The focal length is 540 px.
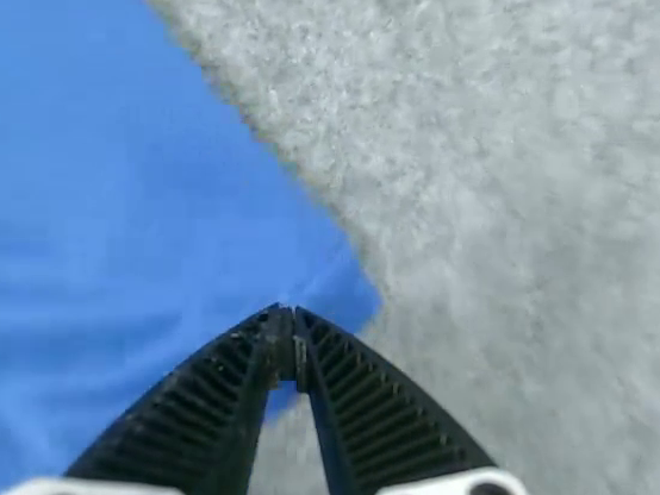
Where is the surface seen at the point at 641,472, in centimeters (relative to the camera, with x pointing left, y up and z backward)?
(-12.6, -9.1, -21.9)

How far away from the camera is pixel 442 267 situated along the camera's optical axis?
0.177 meters

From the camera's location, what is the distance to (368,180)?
0.165m

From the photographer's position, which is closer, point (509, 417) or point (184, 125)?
point (184, 125)

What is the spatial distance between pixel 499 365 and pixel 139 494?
145mm

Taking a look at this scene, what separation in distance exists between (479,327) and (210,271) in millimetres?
94

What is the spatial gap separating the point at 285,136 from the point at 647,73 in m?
0.120

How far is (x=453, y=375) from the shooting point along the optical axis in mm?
188

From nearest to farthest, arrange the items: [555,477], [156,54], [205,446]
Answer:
[205,446] → [156,54] → [555,477]

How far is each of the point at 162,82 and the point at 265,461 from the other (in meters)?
0.123

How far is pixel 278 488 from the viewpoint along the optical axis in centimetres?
18.4

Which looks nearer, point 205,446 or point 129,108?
point 205,446

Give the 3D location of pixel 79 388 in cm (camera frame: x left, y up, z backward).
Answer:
(7.1, -4.0, -15.3)

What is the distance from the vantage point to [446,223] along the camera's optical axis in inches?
6.85

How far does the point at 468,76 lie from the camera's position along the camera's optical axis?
164 millimetres

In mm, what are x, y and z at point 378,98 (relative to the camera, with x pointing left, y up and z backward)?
(-14, 44, -159)

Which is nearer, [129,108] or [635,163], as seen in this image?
[129,108]

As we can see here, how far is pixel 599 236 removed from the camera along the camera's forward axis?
188 mm

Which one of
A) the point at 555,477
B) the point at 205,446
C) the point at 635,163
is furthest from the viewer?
the point at 555,477

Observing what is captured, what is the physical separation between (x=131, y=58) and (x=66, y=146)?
0.096 feet

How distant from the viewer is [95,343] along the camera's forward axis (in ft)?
0.495

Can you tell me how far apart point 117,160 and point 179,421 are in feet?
0.271

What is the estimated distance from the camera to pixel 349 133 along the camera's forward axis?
0.160 meters
